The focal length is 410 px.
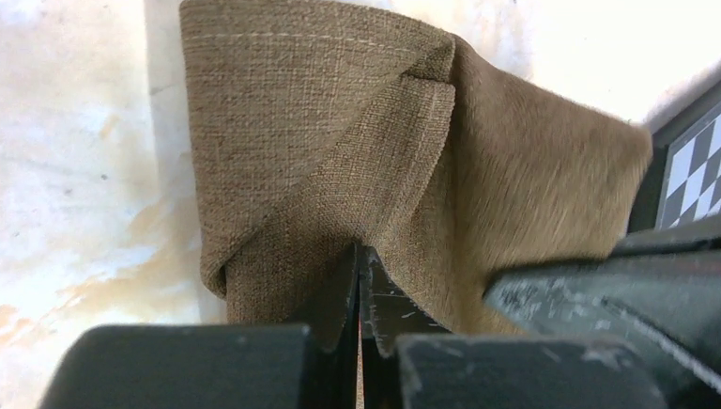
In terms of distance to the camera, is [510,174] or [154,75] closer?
[154,75]

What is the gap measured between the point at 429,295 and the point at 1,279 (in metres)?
0.122

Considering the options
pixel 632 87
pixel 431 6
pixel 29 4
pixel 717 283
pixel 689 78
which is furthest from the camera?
pixel 689 78

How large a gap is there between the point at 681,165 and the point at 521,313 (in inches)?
9.98

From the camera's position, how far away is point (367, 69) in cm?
10.6

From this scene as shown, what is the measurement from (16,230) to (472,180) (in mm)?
121

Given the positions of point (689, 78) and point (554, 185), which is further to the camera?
point (689, 78)

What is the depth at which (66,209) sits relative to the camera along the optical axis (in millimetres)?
98

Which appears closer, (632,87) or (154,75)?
(154,75)

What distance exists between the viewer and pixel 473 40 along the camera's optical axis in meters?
0.161

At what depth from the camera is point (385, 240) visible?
0.437 feet

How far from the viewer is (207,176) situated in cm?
10.3

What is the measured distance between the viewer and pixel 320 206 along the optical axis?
11.8 cm

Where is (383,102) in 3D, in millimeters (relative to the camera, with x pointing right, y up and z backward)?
(7, 30, -118)

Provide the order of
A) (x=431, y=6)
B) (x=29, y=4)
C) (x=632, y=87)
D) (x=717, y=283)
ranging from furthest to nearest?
(x=632, y=87) → (x=431, y=6) → (x=717, y=283) → (x=29, y=4)

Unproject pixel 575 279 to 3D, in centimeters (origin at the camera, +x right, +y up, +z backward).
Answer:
(6.6, -2.3, -12.4)

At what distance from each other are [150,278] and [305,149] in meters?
0.058

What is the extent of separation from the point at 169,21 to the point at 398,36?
0.058 metres

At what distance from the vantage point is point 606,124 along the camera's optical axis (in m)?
0.123

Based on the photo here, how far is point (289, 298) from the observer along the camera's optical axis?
0.121 meters

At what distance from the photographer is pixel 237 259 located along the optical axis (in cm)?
11.3

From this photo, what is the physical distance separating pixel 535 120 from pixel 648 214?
9.44 inches

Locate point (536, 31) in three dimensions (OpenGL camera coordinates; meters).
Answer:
(0.080, 0.079, -0.183)
